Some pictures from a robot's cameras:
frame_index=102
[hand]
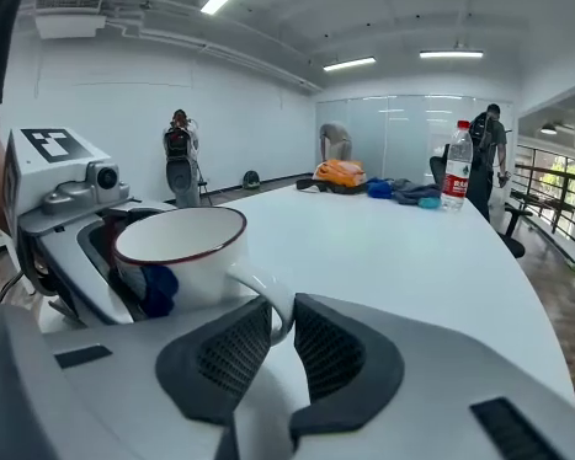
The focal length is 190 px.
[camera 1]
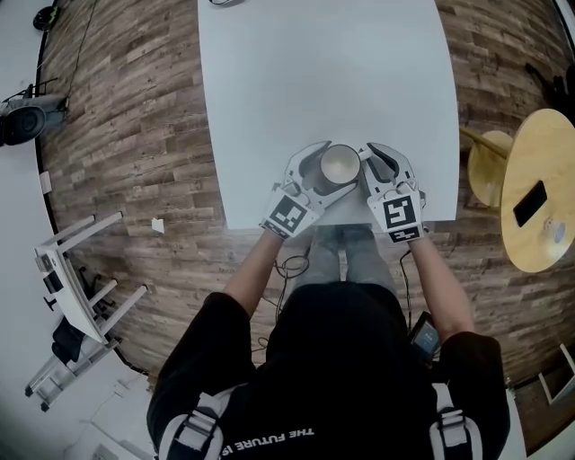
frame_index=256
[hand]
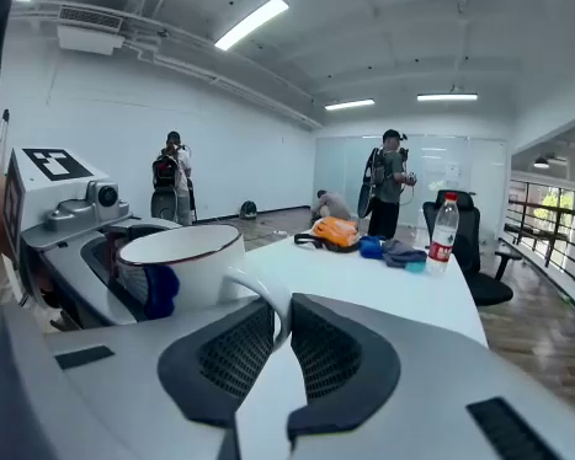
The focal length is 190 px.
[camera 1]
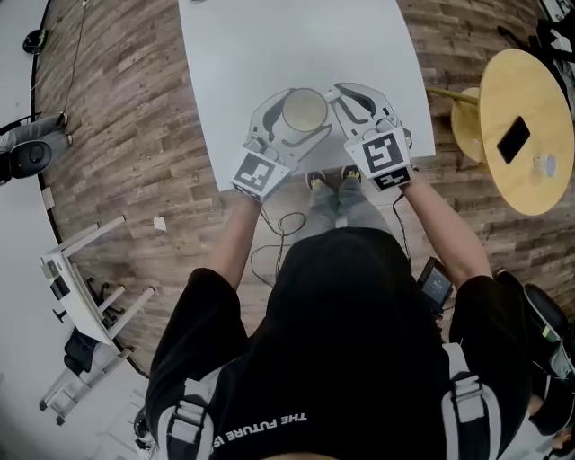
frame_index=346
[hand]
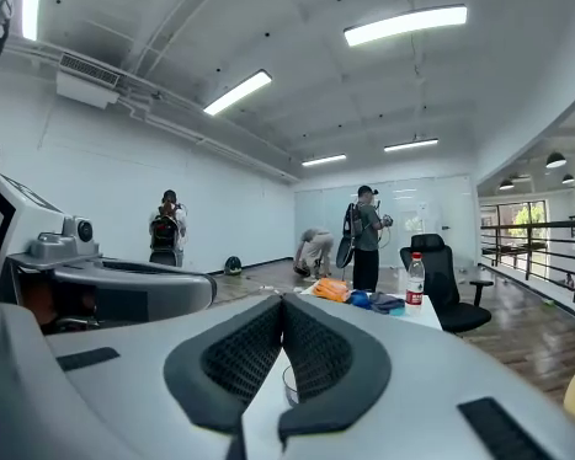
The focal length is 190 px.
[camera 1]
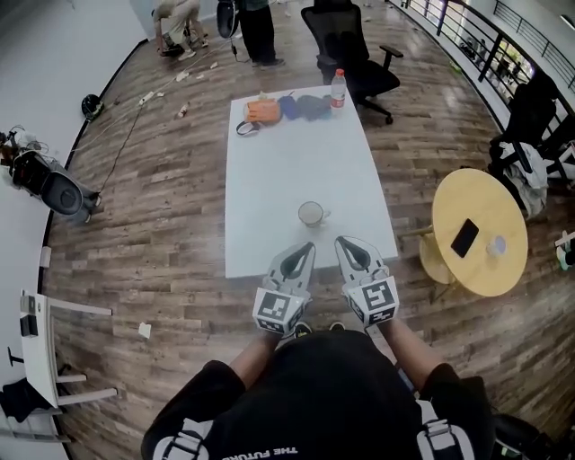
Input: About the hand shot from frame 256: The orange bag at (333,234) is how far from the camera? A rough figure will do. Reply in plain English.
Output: Maybe 2 ft.
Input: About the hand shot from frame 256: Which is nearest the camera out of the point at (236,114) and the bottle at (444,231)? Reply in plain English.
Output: The bottle at (444,231) is nearer the lens.
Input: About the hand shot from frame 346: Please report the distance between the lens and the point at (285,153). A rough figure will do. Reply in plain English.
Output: The point at (285,153) sits about 16 ft away.
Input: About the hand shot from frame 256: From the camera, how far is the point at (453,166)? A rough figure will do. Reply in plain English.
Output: Approximately 12 ft.
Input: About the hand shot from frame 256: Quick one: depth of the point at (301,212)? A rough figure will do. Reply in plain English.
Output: Somewhere near 18 ft.
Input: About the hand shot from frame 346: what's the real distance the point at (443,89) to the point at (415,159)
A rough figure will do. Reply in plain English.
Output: roughly 7 ft
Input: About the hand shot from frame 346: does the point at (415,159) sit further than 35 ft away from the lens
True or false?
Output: False
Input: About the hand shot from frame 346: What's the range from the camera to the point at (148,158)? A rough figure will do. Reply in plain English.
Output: Maybe 10 ft.
